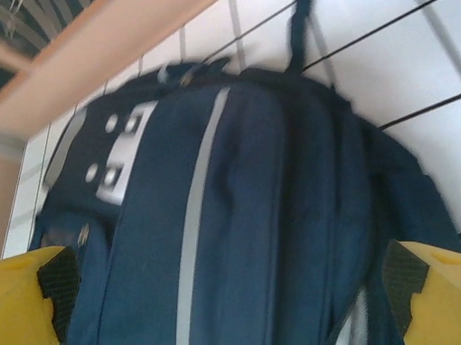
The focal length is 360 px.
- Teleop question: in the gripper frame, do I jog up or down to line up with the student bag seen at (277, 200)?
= down
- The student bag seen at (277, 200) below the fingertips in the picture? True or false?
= false
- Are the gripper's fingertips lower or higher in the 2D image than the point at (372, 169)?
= lower
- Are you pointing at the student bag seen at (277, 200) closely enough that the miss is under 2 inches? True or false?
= false
